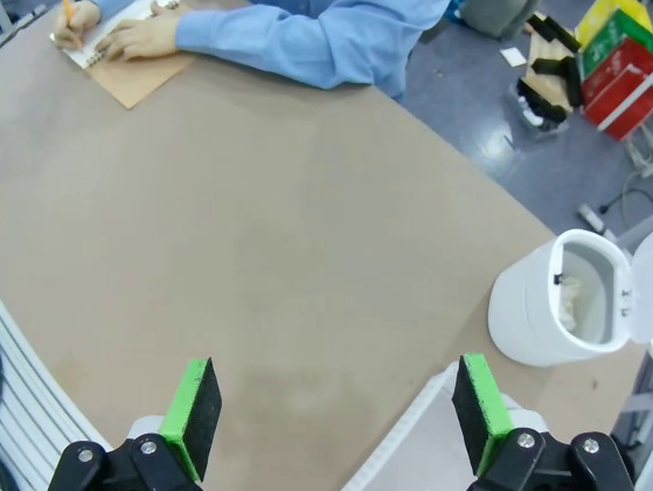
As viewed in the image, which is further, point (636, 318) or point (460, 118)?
point (460, 118)

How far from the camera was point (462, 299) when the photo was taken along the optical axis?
0.511 metres

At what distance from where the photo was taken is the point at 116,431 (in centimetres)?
41.0

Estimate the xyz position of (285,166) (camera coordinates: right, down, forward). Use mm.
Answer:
(-54, -103, 546)

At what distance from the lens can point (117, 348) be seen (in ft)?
1.454

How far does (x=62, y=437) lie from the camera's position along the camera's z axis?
510 millimetres

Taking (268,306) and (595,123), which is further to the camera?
(595,123)

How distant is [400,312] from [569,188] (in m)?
1.596

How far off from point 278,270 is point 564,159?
5.776 feet

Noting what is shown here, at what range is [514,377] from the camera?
0.483 metres

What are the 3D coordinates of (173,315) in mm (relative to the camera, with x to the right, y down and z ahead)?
(-177, 80, 466)

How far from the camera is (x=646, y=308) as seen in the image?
352 mm

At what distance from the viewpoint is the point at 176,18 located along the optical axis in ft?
1.864

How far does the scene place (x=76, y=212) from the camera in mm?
492

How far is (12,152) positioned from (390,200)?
0.569 metres

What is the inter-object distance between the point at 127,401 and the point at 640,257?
1.960 feet

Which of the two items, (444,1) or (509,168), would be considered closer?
(444,1)

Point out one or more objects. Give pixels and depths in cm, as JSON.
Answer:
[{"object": "open white bin", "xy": [530, 320], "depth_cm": 40.9}]
